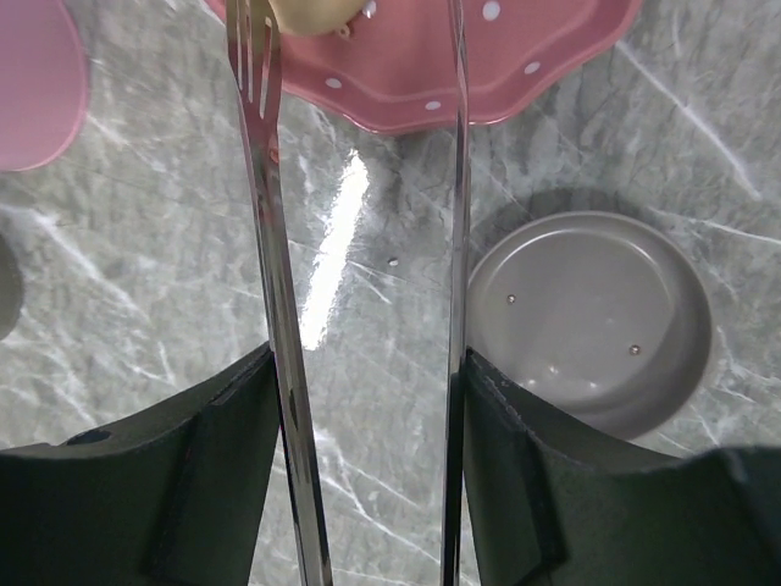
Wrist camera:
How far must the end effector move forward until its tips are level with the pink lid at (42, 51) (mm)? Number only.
130
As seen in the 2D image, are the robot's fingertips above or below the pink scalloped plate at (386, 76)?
below
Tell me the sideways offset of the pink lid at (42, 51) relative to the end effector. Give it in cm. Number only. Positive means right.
-14.7
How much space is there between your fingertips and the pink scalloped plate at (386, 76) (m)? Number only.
0.127
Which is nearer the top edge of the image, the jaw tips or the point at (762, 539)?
the jaw tips
